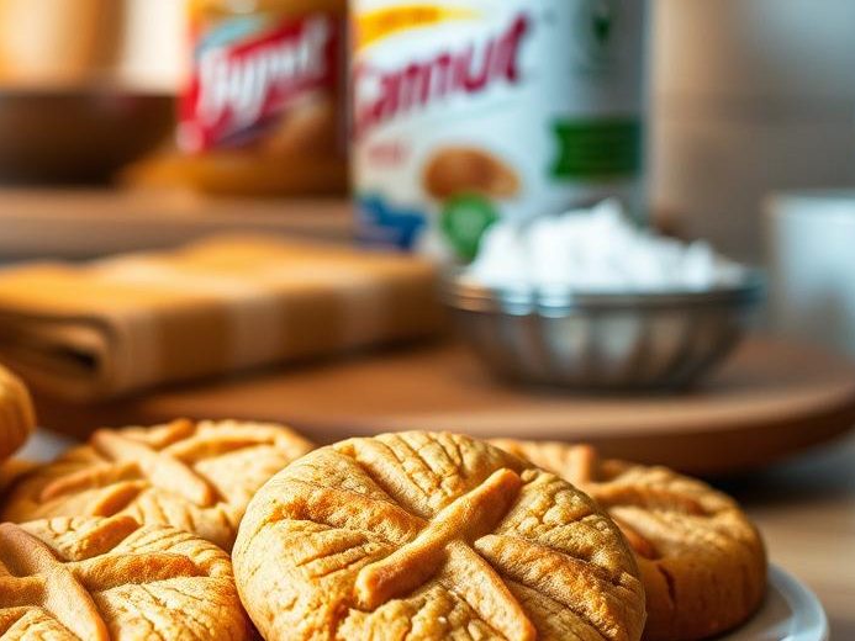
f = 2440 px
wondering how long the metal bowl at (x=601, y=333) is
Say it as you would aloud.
nine centimetres
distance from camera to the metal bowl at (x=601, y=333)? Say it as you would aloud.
eighty centimetres
